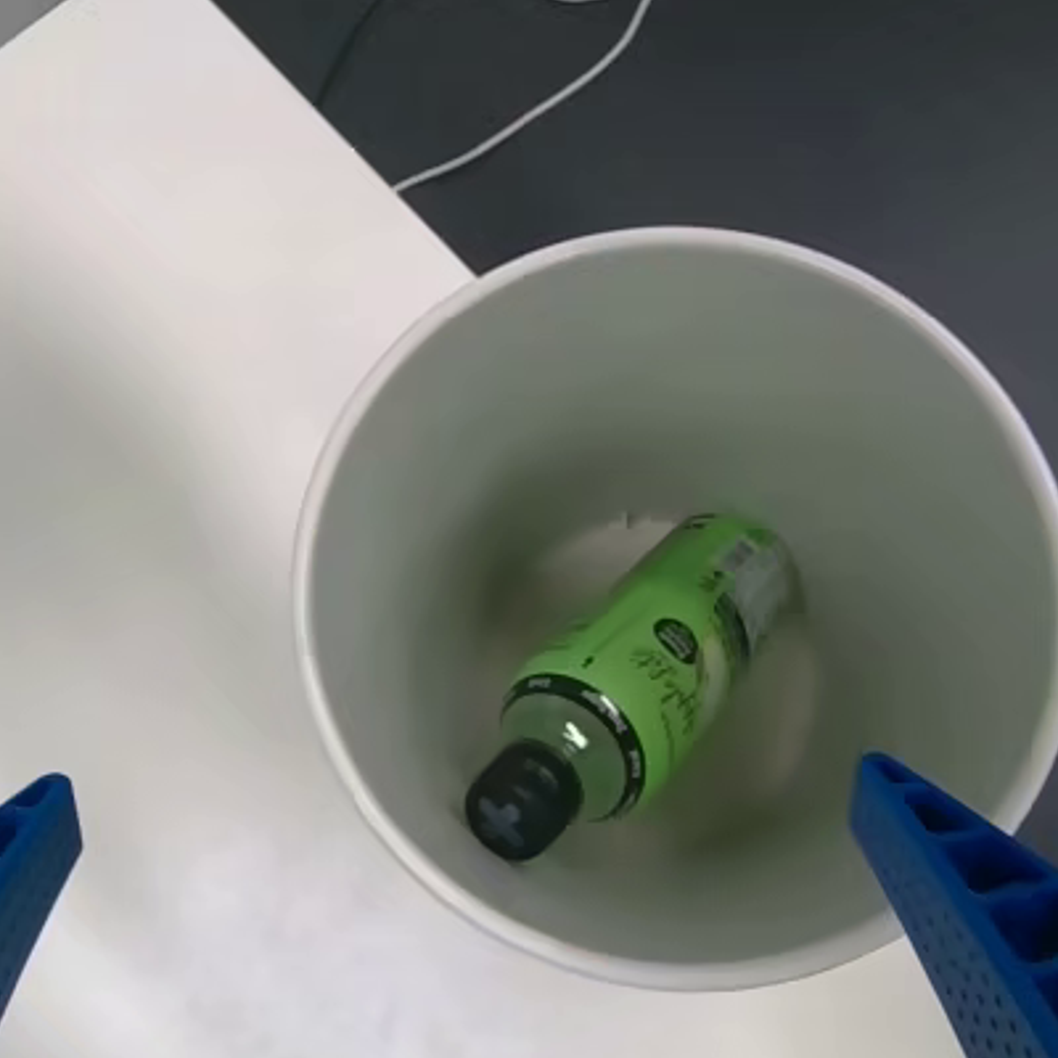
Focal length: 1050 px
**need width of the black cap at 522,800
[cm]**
3.4

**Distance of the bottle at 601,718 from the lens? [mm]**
331

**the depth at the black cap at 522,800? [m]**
0.311

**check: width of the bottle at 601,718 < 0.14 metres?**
Yes

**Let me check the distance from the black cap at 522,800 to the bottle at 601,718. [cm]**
3.9

